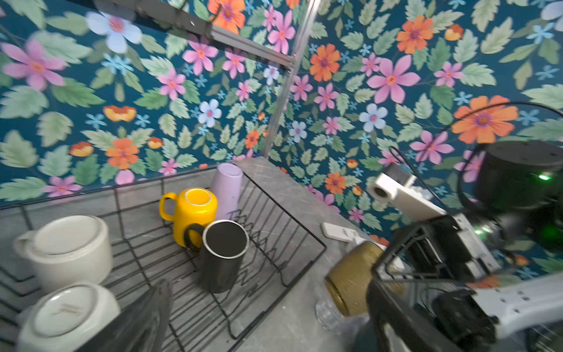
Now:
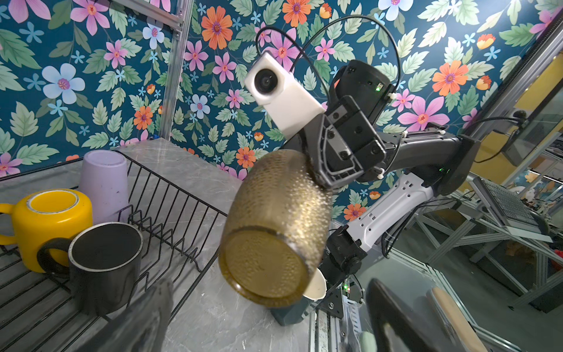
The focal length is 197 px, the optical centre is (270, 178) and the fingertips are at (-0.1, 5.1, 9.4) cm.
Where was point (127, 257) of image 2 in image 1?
[237, 252]
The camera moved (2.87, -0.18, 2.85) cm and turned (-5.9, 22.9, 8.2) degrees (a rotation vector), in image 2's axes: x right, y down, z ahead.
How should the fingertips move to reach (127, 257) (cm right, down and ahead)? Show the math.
Match in image 1: (237, 252)
Lens distortion: small
Corrected for the turn = (237, 252) rotated by (5.9, -22.9, -8.2) degrees = (160, 249)
Parallax in x = 160 - 127 = 33 px
Pixels from centre = 160 - 270 = -110 px
Depth = (focal length · move right - pixels from centre · move ahead) / parallax = (197 · 2.87 - (-110) · 2.85) / 33 = (565.39 - (-313.5)) / 33 = 878.89 / 33 = 26.6 cm
Right of the camera ≈ -19.3 cm
Down from the camera ≈ 10.0 cm
Offset = (right, down, depth) - fingertips = (-19.3, 10.0, 26.6) - (-0.1, 5.1, 9.4) = (-19.2, 4.9, 17.2) cm
Is that point where the fingertips would close? no
